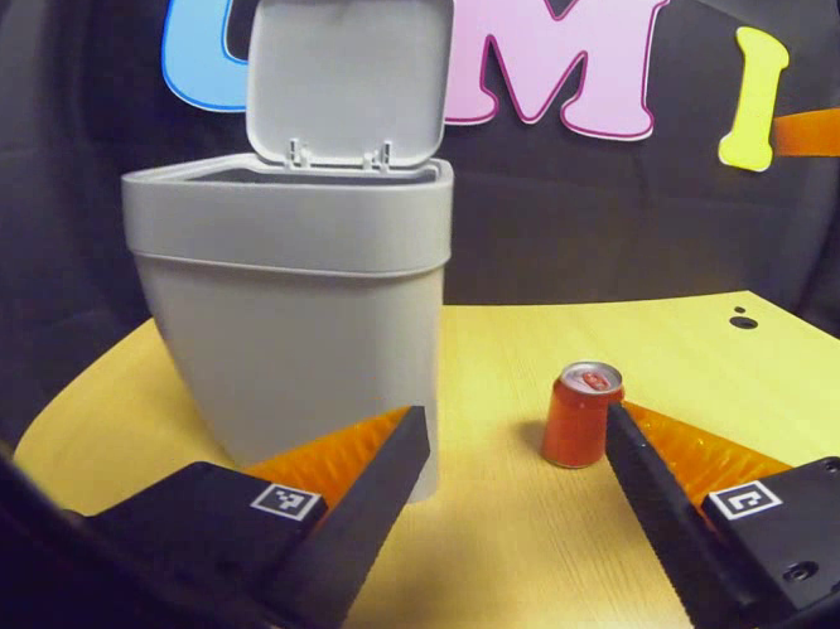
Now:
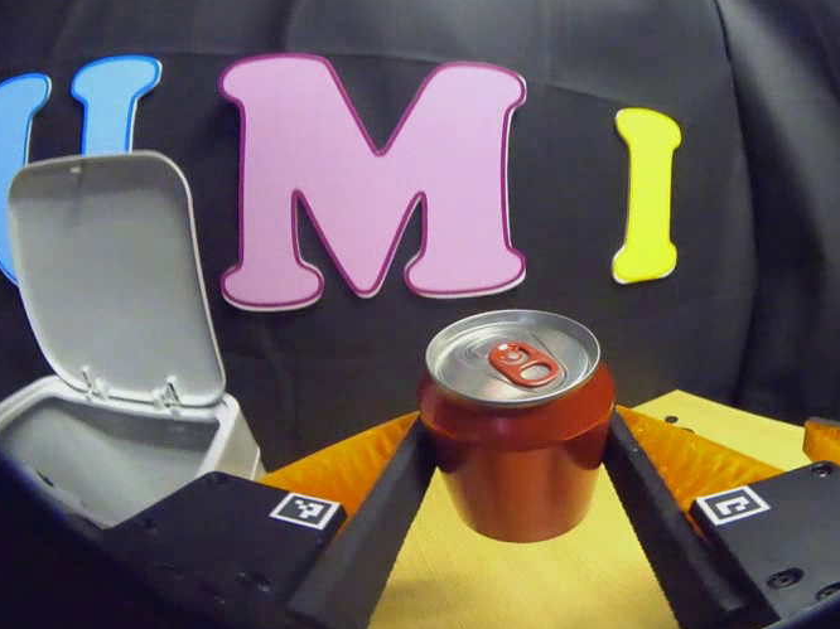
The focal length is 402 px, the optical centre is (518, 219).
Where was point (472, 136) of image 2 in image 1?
[627, 20]
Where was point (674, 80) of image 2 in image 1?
[789, 15]
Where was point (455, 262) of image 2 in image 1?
[601, 110]
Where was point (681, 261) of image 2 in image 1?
[775, 164]
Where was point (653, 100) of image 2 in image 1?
[770, 26]
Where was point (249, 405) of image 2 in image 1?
hidden
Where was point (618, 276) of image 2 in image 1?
[722, 157]
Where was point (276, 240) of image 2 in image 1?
[469, 68]
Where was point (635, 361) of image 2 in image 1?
[724, 244]
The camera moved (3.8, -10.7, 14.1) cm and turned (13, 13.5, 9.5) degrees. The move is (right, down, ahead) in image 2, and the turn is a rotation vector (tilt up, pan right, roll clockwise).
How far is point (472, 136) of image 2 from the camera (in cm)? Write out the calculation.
Same point in image 1: (627, 20)
Lens distortion: too large to triangulate
Estimated depth ~ 45.7 cm
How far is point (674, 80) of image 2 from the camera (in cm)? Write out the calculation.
Same point in image 1: (789, 15)
Lens distortion: too large to triangulate
Estimated depth ~ 62.2 cm
